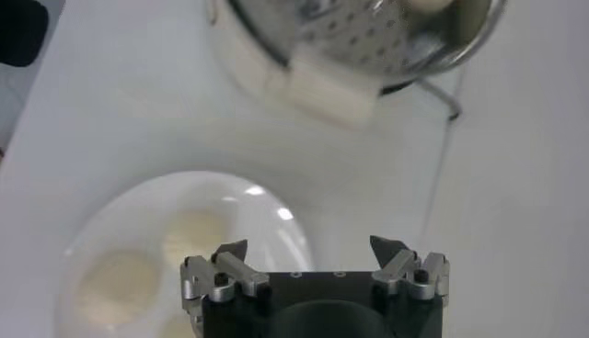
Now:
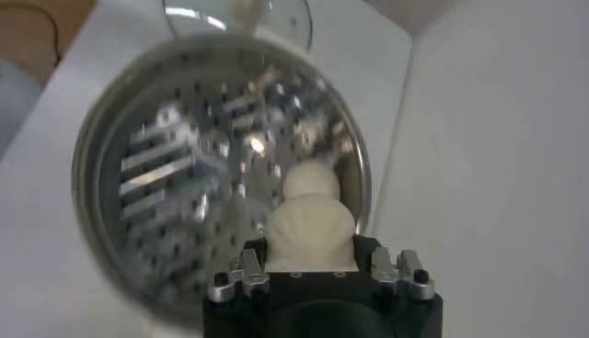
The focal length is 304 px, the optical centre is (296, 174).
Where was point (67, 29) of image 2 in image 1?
out of view
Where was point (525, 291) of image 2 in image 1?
out of view
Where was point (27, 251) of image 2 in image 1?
[123, 59]
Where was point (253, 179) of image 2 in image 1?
out of view
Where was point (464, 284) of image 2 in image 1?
out of view
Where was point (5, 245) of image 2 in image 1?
[103, 51]
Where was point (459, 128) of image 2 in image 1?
out of view
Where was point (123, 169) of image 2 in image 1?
out of view
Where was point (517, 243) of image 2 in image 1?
out of view
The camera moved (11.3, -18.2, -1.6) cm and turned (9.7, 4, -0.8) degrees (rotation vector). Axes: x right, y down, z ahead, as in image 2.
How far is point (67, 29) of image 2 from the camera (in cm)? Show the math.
Match in image 1: out of view, so can't triangulate
Estimated depth: about 110.0 cm
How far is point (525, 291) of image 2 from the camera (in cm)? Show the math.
Match in image 1: out of view, so can't triangulate
Estimated depth: about 37.2 cm
